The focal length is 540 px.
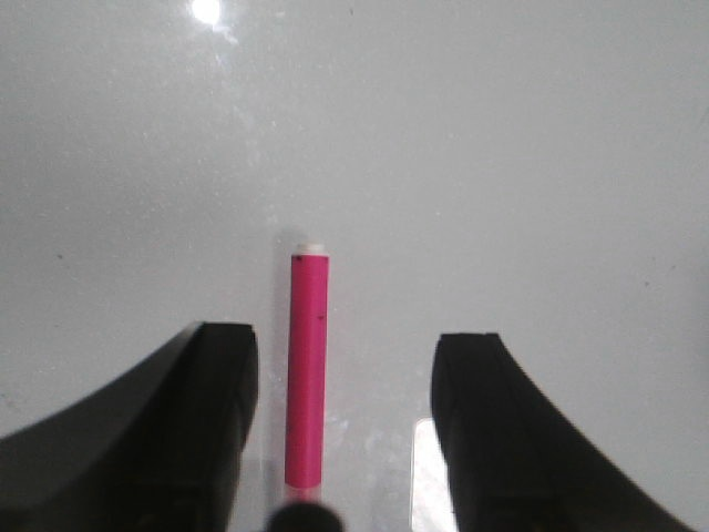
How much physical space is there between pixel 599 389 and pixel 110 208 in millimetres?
231

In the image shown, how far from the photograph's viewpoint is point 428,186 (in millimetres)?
247

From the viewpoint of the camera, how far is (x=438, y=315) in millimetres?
243

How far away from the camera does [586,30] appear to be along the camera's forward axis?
10.57 inches

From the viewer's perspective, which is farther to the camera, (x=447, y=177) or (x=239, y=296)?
(x=447, y=177)

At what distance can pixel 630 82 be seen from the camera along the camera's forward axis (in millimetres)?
270

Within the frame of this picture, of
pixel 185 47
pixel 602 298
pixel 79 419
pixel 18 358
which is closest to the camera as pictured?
pixel 79 419

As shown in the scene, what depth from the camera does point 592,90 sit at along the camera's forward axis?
0.873ft

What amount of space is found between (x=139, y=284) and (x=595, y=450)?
188 mm

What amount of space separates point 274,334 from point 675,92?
0.754 ft

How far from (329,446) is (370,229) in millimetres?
94

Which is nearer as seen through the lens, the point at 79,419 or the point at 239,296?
the point at 79,419

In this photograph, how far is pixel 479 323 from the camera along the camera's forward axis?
0.809 ft

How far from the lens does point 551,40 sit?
0.264 m

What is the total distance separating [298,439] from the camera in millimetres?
216

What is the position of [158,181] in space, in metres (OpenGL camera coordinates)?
(-0.081, 0.025, -0.226)

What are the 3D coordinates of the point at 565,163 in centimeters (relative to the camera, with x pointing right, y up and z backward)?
(10.0, 3.7, -26.0)

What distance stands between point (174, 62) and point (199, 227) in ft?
0.232

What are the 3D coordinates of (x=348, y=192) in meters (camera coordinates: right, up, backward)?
(-0.003, 0.022, -0.240)

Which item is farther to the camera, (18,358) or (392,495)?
(392,495)

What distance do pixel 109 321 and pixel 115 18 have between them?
0.411ft

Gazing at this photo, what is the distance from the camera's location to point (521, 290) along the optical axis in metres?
0.251

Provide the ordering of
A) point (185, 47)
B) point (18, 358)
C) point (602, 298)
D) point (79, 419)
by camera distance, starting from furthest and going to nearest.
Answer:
1. point (602, 298)
2. point (185, 47)
3. point (18, 358)
4. point (79, 419)
